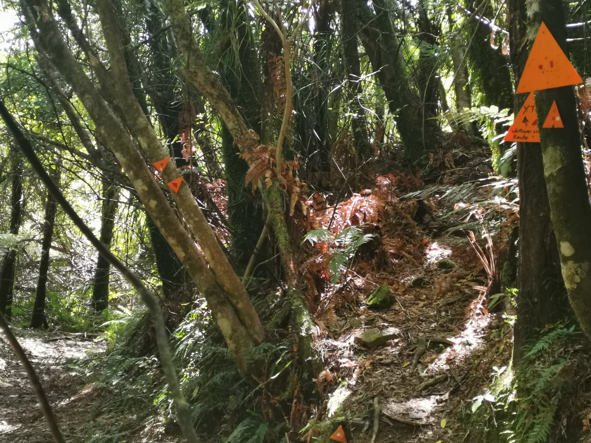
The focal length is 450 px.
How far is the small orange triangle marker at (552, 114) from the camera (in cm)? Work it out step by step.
Edges: (555, 100), (554, 127)
Actual size across the view: about 13.6 cm
Apparent size = sqrt((555 - 554)^2 + (127 - 100)^2) = 27 px
Depth = focal length * actual size / apparent size = 450 * 13.6 / 27 = 226.7 cm
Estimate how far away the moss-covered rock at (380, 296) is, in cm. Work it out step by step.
Edges: (366, 306), (388, 289)
Actual size across the view: about 29.3 cm
Apparent size = sqrt((388 - 366)^2 + (306 - 289)^2) = 28 px
Depth = focal length * actual size / apparent size = 450 * 29.3 / 28 = 470.9 cm
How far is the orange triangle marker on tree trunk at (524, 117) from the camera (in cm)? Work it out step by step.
Edges: (531, 91), (531, 142)
Actual size across the view: about 29.8 cm
Apparent size = 142 - 91 = 51 px
Depth = focal length * actual size / apparent size = 450 * 29.8 / 51 = 262.9 cm
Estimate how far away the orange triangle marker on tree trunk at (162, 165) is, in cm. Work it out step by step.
Edges: (153, 165), (170, 158)
Actual size across the view: about 16.2 cm
Apparent size = sqrt((170 - 153)^2 + (165 - 158)^2) = 18 px
Depth = focal length * actual size / apparent size = 450 * 16.2 / 18 = 405.0 cm
